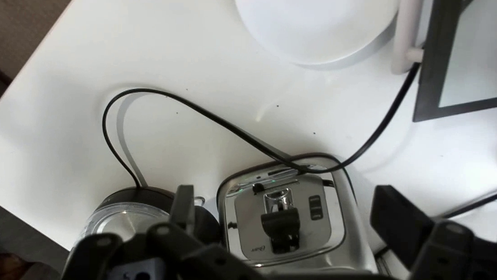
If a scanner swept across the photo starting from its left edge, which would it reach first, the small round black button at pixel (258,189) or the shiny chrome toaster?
The small round black button
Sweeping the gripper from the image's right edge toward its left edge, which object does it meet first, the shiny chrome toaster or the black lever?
The shiny chrome toaster
